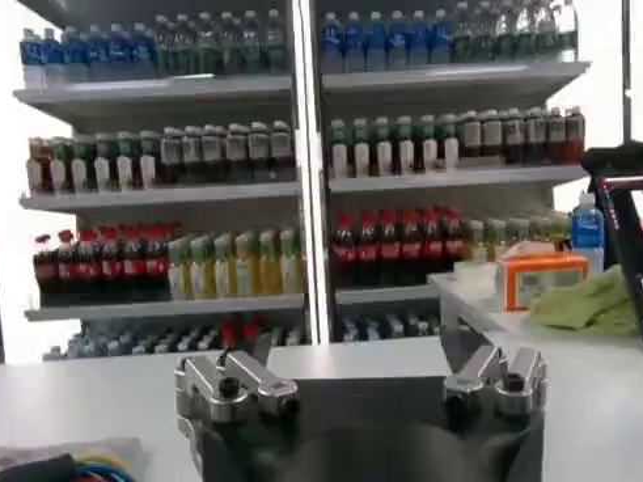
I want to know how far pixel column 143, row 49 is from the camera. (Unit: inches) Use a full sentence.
The range from the camera to pixel column 143, row 49 is 57.3 in.
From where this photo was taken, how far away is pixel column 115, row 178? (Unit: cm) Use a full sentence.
From where the picture was taken, pixel column 115, row 178 is about 145.5 cm away.
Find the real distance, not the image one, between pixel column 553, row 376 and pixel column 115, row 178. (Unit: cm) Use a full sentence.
The segment joining pixel column 553, row 376 and pixel column 115, row 178 has a length of 139.9 cm.
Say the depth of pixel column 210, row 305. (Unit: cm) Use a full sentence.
Pixel column 210, row 305 appears at a camera distance of 138.6 cm.
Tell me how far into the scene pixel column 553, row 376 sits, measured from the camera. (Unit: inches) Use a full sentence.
The z-distance from the camera to pixel column 553, row 376 is 18.9 in.
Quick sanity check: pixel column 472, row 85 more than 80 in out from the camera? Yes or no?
No
